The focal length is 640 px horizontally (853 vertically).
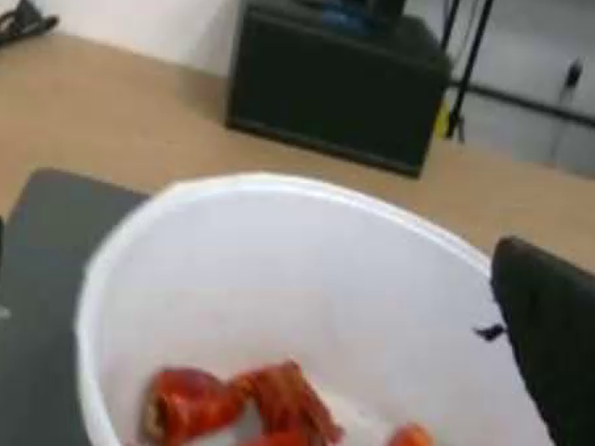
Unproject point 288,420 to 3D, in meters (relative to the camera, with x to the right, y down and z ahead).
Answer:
(-0.005, 0.070, 0.303)

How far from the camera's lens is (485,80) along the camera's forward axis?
3.121 metres

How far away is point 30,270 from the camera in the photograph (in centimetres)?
38.9

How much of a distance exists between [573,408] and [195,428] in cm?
21.0

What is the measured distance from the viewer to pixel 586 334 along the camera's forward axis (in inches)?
4.26

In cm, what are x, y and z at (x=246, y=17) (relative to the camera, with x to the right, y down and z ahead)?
(-4.8, -14.1, 59.2)

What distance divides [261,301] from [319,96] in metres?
0.311

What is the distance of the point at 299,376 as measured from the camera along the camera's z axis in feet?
1.063

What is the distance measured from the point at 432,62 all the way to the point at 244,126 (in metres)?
0.179

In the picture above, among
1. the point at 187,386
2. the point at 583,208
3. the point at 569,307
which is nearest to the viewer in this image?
the point at 569,307

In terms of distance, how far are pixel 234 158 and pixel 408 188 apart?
6.72 inches

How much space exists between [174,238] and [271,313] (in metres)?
0.068

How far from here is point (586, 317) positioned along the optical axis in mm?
108

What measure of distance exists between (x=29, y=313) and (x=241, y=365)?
131 mm

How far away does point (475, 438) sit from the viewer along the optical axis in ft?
1.036

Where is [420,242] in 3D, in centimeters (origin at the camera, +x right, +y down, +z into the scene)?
(6.1, 0.8, 34.4)

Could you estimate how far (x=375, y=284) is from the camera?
13.61 inches

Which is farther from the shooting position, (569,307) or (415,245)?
(415,245)

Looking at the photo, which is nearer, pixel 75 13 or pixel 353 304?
pixel 353 304

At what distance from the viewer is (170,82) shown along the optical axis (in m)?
0.685

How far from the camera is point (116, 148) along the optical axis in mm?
547

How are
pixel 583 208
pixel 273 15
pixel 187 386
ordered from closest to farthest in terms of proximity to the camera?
1. pixel 187 386
2. pixel 273 15
3. pixel 583 208
